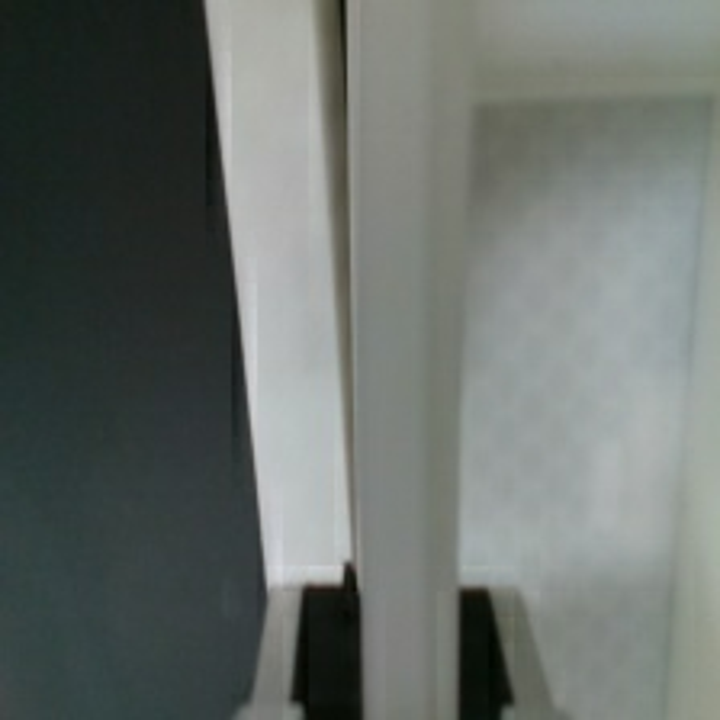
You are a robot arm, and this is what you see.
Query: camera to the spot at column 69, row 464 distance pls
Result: 0.153 meters
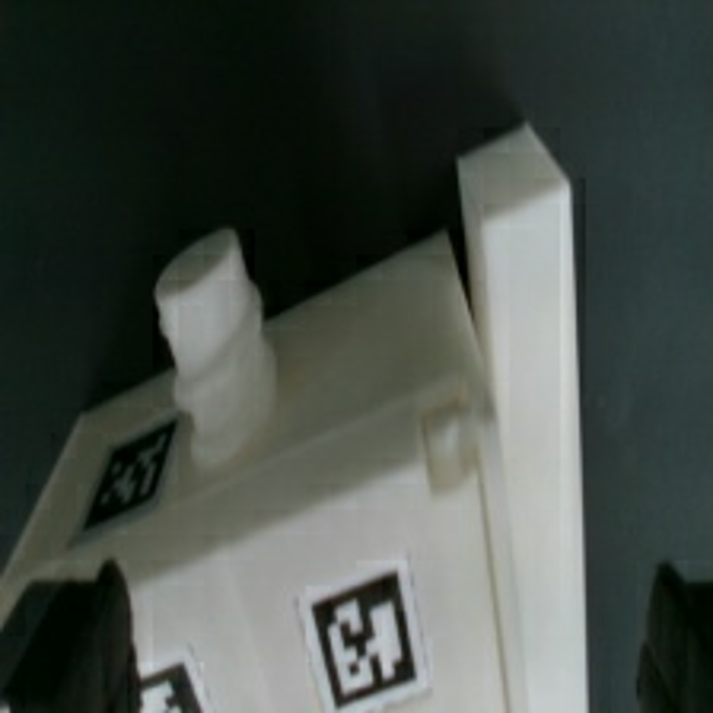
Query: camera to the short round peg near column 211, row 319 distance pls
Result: 0.114 meters
